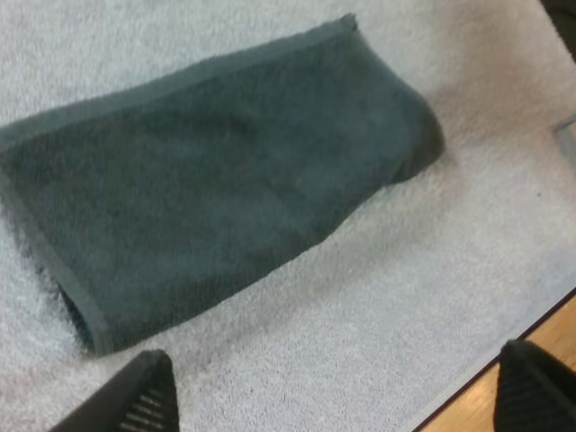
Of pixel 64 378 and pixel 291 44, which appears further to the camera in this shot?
pixel 291 44

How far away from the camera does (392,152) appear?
463 mm

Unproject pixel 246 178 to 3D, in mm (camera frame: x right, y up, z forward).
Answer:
(-27, 24, 401)

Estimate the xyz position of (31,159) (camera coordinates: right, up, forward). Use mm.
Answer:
(-139, 31, 347)

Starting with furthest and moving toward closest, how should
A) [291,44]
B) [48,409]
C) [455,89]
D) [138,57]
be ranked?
[455,89] → [291,44] → [138,57] → [48,409]

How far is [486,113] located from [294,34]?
185 mm

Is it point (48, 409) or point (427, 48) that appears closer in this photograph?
point (48, 409)

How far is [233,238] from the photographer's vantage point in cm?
38.4

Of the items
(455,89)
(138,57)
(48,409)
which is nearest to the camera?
(48,409)

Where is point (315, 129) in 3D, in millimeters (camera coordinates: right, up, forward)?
(20, 61, 437)

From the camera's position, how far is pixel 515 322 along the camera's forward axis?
18.52 inches

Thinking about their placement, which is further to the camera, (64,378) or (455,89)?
(455,89)

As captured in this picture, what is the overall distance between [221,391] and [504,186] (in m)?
0.298

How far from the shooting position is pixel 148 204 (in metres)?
0.367

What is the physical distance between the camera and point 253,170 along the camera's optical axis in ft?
1.330

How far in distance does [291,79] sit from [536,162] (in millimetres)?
242

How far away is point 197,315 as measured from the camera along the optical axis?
36.1cm

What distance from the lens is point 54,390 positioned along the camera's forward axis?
31.5cm

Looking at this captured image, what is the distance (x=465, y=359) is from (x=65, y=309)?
0.889ft

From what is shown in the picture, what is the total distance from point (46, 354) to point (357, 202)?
0.221 metres

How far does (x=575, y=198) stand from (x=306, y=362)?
0.317 m

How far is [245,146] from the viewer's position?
40.8 centimetres

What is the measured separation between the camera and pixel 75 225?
34.5 cm
